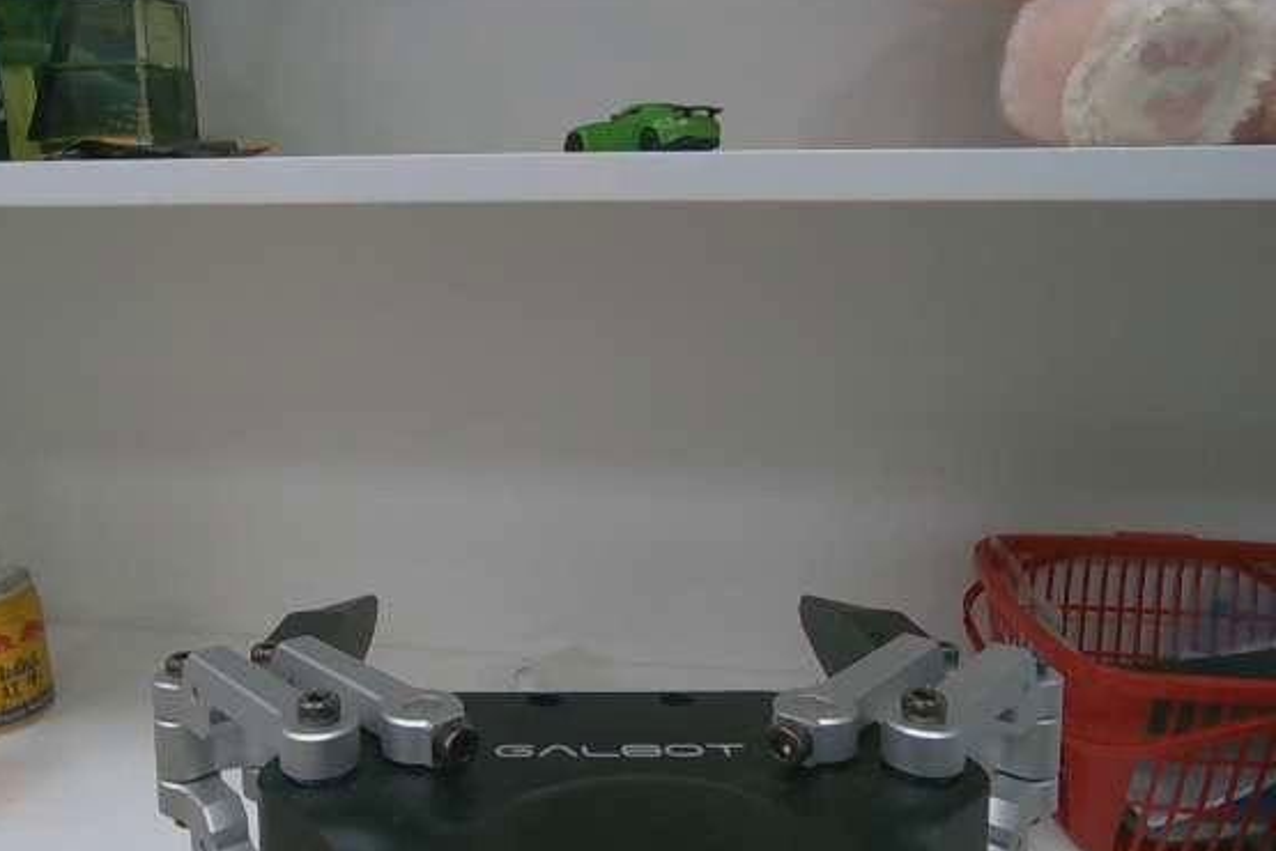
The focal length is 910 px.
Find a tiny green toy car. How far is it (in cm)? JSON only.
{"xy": [644, 127], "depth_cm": 41.3}
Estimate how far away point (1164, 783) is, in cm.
43.1
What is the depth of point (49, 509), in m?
0.692
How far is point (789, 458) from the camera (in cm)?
59.9
